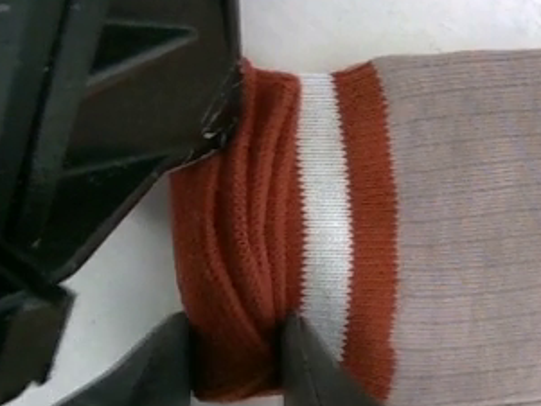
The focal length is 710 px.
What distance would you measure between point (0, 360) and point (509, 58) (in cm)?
14.3

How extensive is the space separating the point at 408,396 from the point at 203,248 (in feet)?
0.186

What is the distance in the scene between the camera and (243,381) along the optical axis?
144 millimetres

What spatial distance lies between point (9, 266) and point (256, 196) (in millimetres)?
93

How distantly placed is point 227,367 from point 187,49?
0.068 metres

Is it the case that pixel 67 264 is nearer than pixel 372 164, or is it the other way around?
pixel 67 264

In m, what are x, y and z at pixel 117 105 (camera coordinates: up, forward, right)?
(0.013, 0.094, -0.020)

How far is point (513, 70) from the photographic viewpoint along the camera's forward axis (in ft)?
0.536

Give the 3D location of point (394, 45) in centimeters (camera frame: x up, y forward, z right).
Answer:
(3.5, 16.0, 2.8)

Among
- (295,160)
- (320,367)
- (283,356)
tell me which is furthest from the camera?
(295,160)

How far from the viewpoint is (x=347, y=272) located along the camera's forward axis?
15.0 centimetres

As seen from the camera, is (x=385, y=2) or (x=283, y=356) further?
(x=385, y=2)

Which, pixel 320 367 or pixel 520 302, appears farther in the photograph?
pixel 520 302

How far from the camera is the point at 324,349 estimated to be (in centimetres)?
11.6

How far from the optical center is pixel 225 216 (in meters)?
0.141

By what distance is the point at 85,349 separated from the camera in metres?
0.148

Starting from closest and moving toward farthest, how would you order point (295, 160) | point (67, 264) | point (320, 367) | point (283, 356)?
point (67, 264) → point (320, 367) → point (283, 356) → point (295, 160)

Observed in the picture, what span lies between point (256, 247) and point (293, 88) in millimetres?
34

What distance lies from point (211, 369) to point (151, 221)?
3.4cm

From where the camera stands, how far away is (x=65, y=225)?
0.085 meters

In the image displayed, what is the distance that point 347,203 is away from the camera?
152mm

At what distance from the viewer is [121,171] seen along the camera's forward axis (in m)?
0.102

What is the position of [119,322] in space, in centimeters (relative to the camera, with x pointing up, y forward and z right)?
(-2.6, 15.0, -3.2)
